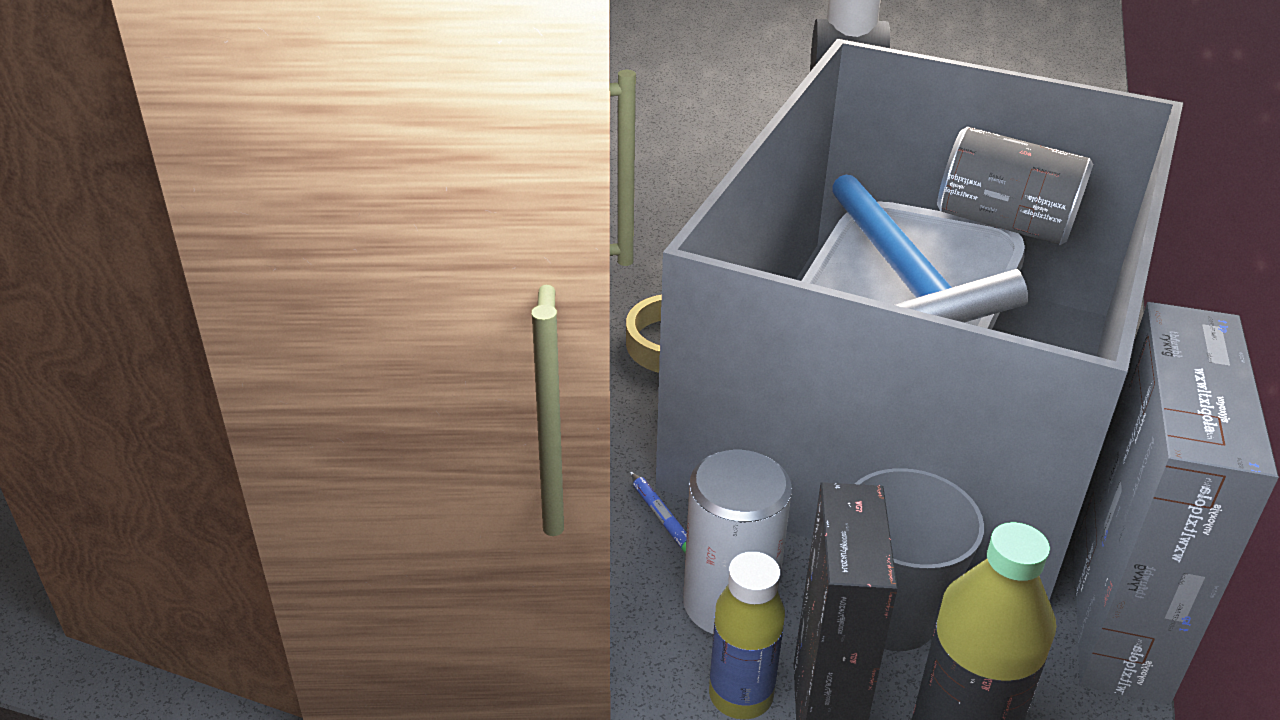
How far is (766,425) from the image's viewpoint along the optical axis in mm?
845

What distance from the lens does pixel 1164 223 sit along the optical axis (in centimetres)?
280.4

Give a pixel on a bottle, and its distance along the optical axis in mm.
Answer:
(991, 634), 642 mm

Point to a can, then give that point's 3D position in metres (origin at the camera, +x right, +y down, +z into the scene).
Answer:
(731, 523), at (0.057, 0.103, 0.743)

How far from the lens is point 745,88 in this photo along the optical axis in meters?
1.508

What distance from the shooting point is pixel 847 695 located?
0.690 meters

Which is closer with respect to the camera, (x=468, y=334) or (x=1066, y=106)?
(x=468, y=334)

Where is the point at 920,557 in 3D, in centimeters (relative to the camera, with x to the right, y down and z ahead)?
(19.8, 13.9, 83.5)

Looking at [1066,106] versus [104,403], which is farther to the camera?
[1066,106]

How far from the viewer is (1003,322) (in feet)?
3.638

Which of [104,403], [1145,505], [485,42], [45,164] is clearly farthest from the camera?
[1145,505]

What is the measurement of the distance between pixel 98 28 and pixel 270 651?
1.304 ft

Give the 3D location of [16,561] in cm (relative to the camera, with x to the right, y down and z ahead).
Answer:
(-45.4, 14.7, 86.2)

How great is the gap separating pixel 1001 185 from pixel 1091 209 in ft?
0.498

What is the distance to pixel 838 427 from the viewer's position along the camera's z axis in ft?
2.683

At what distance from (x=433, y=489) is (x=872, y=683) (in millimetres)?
276

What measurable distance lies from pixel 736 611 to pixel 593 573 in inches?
3.97

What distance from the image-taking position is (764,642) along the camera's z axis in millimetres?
719

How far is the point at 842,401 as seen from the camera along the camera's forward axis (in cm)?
80.3
